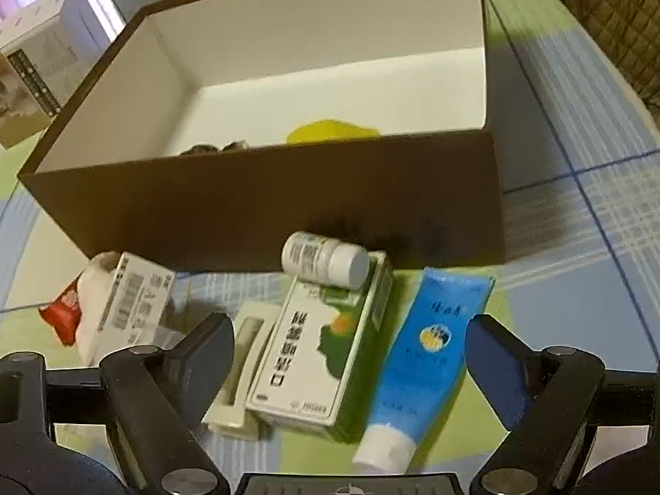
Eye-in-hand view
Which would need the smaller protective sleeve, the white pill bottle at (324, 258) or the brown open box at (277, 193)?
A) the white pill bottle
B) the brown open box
A
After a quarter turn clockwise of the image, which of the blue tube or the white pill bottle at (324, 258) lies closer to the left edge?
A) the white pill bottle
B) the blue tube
B
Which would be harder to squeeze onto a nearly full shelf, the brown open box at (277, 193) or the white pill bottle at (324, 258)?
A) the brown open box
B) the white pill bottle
A
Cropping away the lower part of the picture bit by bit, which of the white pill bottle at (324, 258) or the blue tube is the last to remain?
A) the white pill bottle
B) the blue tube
A
